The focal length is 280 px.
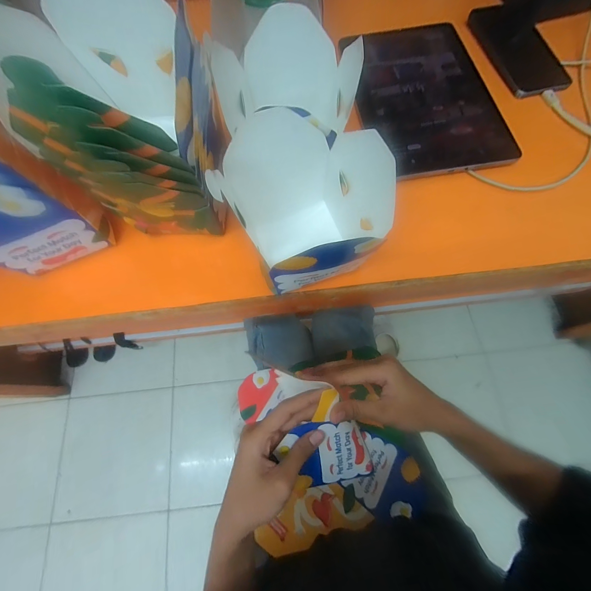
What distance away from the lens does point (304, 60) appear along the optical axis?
0.29 m

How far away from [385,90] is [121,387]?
1.21 m

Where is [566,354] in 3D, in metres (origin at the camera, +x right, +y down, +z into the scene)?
(0.950, 0.207, 0.997)

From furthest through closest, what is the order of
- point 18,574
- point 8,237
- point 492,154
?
point 18,574 → point 492,154 → point 8,237

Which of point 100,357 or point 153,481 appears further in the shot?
point 100,357

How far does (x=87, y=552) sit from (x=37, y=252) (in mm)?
1136

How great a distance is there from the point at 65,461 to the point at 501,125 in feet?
4.80

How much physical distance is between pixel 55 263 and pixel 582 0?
0.74 meters

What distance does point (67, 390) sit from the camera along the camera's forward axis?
1061 millimetres

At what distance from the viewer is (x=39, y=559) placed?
893mm

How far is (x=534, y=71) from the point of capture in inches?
15.97

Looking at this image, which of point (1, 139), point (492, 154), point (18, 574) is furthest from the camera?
point (18, 574)

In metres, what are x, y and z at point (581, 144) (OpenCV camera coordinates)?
(0.346, -0.183, 0.345)

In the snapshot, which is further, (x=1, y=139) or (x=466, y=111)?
(x=466, y=111)

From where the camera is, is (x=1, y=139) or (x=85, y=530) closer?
(x=1, y=139)

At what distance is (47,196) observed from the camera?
23.0cm

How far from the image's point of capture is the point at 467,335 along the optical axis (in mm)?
1021

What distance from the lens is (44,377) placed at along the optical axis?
1.02 metres

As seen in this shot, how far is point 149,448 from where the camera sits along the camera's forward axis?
1012 millimetres

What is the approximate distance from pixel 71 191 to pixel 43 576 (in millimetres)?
1289

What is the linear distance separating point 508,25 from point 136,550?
1536mm

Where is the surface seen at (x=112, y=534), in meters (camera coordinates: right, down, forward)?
(-0.590, 0.772, 0.919)

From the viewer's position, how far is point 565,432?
3.282 ft
